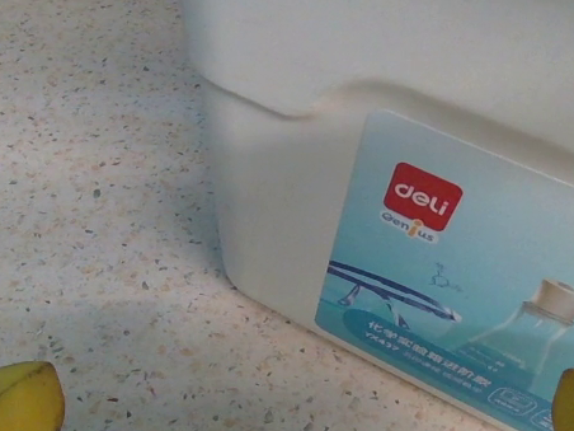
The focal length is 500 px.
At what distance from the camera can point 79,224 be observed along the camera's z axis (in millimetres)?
216

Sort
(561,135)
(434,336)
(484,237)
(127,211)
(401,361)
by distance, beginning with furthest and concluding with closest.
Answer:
(127,211) → (401,361) → (434,336) → (484,237) → (561,135)

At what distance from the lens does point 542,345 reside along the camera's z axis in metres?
0.12

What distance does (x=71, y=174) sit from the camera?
0.771 ft

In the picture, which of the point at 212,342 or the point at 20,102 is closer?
the point at 212,342

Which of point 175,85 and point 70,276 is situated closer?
point 70,276

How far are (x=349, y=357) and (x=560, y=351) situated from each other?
82mm

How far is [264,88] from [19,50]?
25.5cm

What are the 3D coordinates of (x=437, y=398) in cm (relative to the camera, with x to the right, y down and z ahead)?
(5.5, 6.7, 17.9)

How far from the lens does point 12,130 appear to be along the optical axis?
251mm

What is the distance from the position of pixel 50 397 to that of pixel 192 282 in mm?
110

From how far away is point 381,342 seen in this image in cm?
16.3

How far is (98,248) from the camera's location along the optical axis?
0.683 feet

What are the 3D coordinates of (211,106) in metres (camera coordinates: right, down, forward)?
(-0.019, -0.028, 0.128)

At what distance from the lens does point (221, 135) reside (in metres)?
0.13

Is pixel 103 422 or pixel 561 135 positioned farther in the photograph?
pixel 103 422

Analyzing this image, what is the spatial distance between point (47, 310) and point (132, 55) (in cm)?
18.1

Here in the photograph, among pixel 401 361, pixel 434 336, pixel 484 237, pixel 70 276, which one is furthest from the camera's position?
pixel 70 276

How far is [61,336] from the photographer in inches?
7.13

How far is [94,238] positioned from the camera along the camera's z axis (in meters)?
0.21

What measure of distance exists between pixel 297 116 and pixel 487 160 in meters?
0.04

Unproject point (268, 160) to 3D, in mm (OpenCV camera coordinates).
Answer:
(-5, -14, 128)

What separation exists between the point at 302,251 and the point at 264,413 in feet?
0.20
